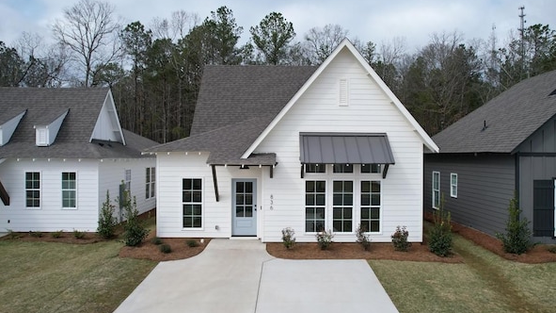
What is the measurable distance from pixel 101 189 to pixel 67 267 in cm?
471

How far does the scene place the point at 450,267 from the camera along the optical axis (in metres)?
10.4

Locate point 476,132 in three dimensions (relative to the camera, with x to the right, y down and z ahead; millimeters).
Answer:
(8652, -1047, 15667)

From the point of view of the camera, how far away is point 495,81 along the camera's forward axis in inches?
1384

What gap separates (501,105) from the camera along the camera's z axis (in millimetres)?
16514

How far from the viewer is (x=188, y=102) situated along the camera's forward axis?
119ft

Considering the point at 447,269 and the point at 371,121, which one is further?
the point at 371,121

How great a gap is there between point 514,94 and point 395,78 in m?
21.9

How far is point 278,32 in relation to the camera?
3463 cm

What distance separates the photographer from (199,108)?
666 inches

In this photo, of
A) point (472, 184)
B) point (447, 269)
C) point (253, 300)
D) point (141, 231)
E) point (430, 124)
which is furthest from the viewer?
point (430, 124)

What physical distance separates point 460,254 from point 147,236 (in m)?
10.9

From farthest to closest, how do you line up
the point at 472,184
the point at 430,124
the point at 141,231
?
the point at 430,124
the point at 472,184
the point at 141,231

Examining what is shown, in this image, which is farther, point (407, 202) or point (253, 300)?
point (407, 202)

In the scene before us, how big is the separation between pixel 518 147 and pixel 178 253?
38.2 feet

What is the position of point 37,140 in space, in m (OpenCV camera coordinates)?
(-10.05, -0.65, 15.36)

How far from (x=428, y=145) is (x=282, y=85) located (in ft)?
26.7

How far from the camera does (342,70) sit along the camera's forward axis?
1242 cm

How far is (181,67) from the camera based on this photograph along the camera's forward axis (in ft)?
117

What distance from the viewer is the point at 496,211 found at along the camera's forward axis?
1304 cm

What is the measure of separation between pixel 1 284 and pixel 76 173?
584cm

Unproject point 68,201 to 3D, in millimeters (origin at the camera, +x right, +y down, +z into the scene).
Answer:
(-8556, 1822, 15004)

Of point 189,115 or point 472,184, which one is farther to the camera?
point 189,115
